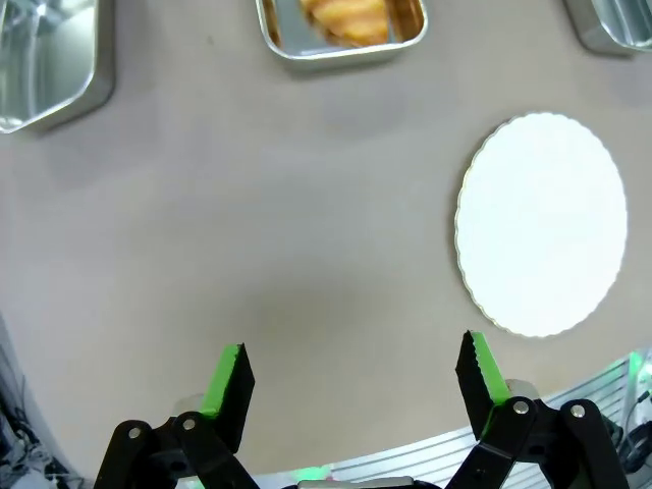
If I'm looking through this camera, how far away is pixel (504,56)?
roughly 30.2 cm

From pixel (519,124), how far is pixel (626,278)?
roughly 24.5 cm

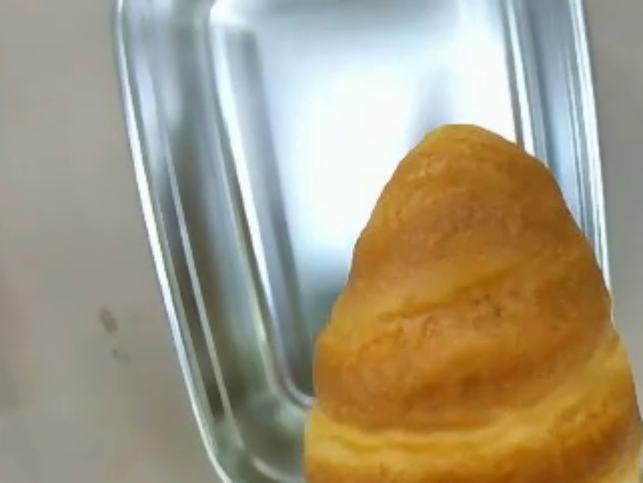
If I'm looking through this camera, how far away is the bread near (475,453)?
roughly 9.9 cm

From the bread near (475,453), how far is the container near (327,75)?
roughly 17.0 cm

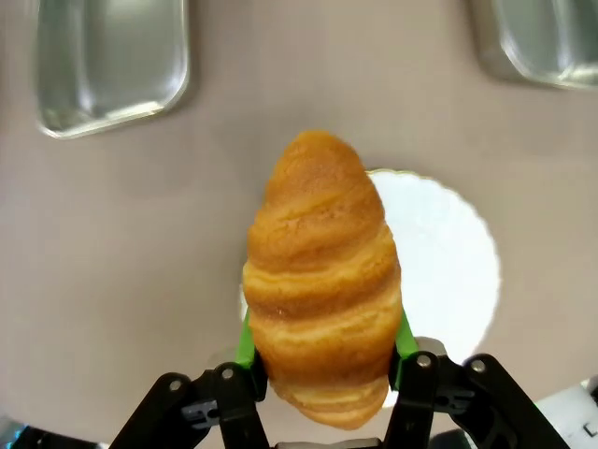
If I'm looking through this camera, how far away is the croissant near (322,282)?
roughly 10.3 cm

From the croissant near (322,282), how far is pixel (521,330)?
roughly 32.4 cm

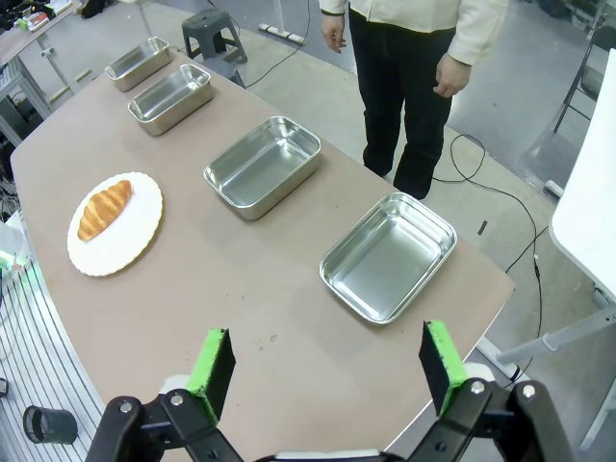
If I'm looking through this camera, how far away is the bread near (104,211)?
roughly 57.7 cm

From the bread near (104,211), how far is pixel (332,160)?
roughly 44.1 cm

